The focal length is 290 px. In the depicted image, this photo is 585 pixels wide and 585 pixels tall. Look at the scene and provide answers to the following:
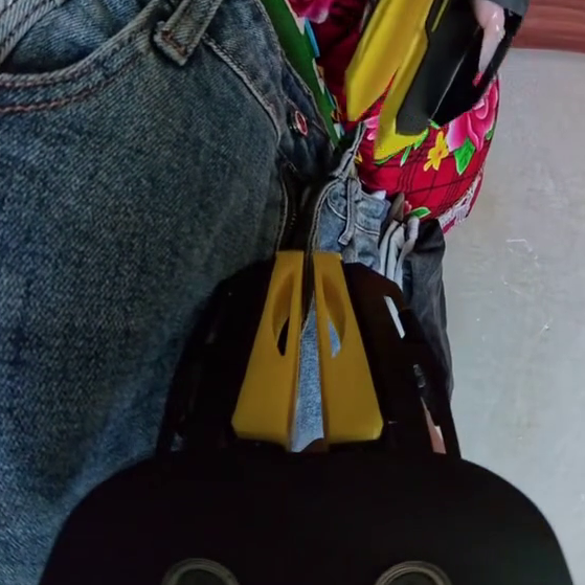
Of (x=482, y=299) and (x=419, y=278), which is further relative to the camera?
(x=482, y=299)

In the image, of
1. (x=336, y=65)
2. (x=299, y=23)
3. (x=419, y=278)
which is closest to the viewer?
(x=299, y=23)

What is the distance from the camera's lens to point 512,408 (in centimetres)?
74.4

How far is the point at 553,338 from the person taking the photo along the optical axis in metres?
0.708

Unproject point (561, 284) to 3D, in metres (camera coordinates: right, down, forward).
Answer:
(0.865, 0.001, 0.706)

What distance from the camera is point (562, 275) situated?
706mm

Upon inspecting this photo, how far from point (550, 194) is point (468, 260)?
15.92 inches

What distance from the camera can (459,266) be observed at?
858 mm

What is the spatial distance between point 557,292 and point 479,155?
545 mm

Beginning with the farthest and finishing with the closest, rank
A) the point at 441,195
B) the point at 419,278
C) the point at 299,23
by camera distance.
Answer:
the point at 441,195 > the point at 419,278 > the point at 299,23

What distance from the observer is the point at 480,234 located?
833 millimetres

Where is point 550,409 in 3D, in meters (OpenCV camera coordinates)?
(0.814, 0.408, 0.683)

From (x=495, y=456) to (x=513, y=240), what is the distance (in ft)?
2.355

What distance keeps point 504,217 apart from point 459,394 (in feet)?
1.971

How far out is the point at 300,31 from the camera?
0.715ft

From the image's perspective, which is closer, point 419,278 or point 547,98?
point 419,278

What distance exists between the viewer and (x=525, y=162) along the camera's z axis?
2.523 feet

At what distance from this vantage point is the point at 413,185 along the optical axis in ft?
1.711

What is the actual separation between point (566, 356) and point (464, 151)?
29.21 inches

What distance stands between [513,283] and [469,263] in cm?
16.3

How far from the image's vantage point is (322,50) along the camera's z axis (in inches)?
9.99

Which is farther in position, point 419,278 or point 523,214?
point 523,214

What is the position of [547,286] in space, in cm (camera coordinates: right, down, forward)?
(81.8, 0.5, 72.8)
